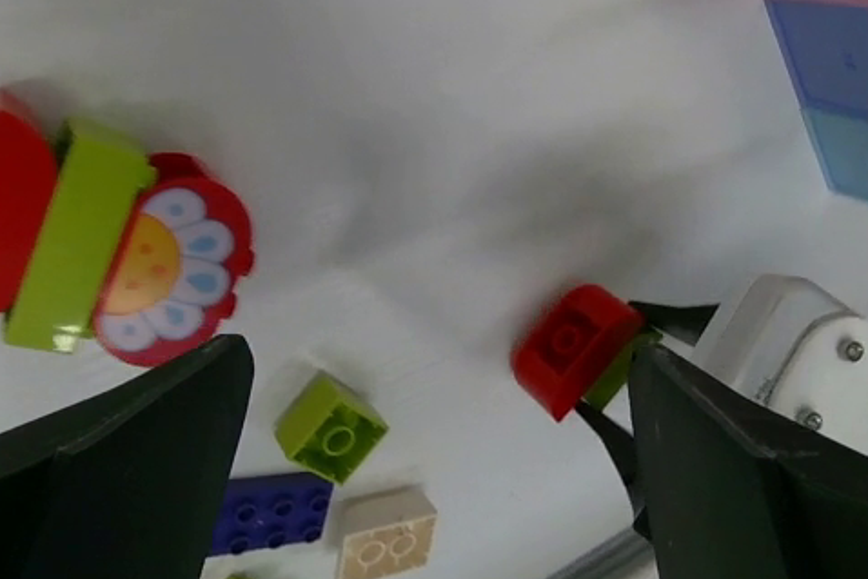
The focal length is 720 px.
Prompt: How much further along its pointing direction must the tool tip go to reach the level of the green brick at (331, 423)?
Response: about 2.1 inches

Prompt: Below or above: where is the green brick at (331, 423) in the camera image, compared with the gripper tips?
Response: below

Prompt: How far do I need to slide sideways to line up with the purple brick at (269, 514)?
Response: left: 2.9 inches

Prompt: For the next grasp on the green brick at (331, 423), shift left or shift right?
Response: left

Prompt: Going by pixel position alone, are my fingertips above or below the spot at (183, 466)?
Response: above

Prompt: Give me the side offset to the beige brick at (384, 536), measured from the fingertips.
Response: left: 1.1 inches

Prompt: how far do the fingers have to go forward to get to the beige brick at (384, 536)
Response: about 1.2 inches

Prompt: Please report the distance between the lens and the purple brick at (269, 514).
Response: about 11.7 inches

